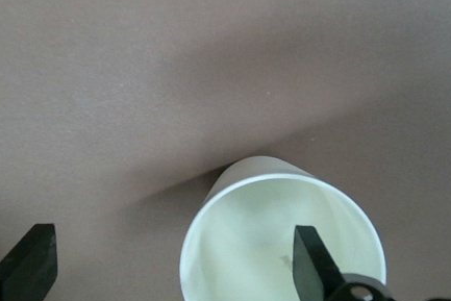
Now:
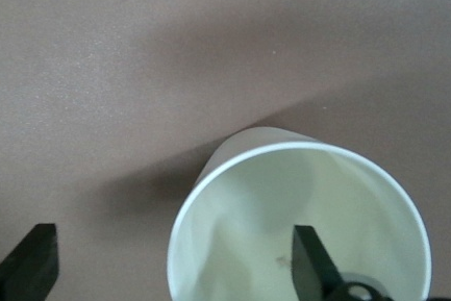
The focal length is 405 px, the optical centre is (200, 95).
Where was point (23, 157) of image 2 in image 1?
[57, 183]
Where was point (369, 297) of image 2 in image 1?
on the gripper
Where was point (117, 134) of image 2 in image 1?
[136, 163]
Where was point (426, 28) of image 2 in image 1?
[397, 69]
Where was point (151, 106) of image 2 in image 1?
[165, 138]
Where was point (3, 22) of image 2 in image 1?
[41, 69]
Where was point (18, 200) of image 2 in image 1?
[52, 219]
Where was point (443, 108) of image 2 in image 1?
[414, 137]
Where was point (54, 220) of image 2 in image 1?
[83, 236]
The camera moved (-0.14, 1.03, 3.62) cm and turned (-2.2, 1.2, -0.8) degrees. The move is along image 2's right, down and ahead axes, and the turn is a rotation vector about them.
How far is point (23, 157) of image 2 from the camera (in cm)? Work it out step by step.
Same point in image 1: (57, 183)
Lens distortion: small
Corrected for the turn = (57, 183) rotated by (2.2, -1.2, 0.8) degrees = (47, 165)
Shift in x = 47 - 23 = 24 px
Pixels from centre = 47 - 200 = -153 px
Depth = (focal length × move right - pixels from centre × move ahead) / shift = (405 × (-0.14) - (-153) × 3.62) / 24 = (-56.7 - (-553.86)) / 24 = 497.16 / 24 = 20.7 cm
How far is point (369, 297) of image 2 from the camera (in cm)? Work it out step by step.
Same point in image 1: it moves with the camera, so can't triangulate
Estimated depth ≈ 10.2 cm
